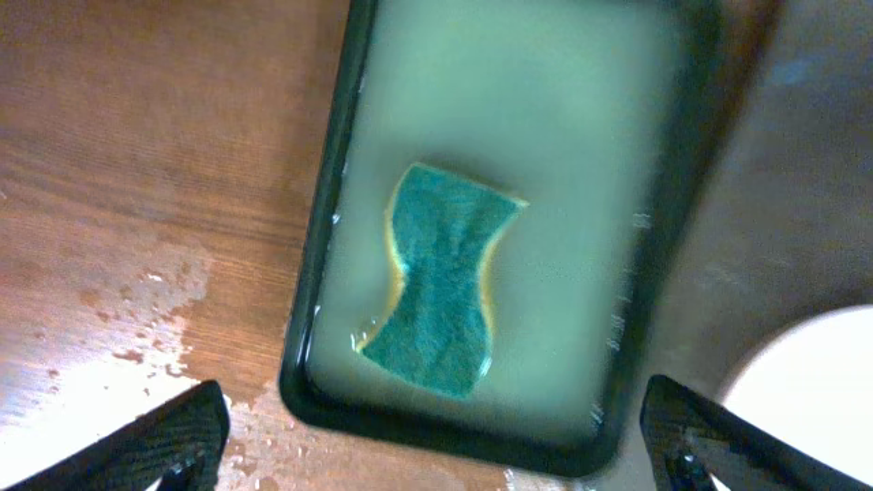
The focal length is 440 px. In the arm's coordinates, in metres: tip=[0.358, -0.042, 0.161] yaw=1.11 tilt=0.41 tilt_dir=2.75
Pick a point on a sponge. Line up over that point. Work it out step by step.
Sponge: pixel (450, 216)
Spot straight below the gripper: (443, 296)
Gap right in the image ~ 0.004 m
Gap up in the image ~ 0.044 m
Image right, in the arm's axes = (cos(yaw), sin(yaw)) = (cos(1.11), sin(1.11)) = (0.445, 0.896)
Image up, in the arm's axes = (-sin(yaw), cos(yaw)) = (-0.896, 0.445)
Move = gap right * image right + gap up * image up = 0.004 * (0.445, 0.896) + 0.044 * (-0.896, 0.445) = (-0.038, 0.023) m
Goal = tip + move = (0.358, -0.042) + (-0.038, 0.023) = (0.320, -0.019) m
Distance to move = sqrt((-0.038)**2 + 0.023**2) = 0.044 m
Lined up to begin with (within 0.02 m)? 0.044 >= 0.02, so no
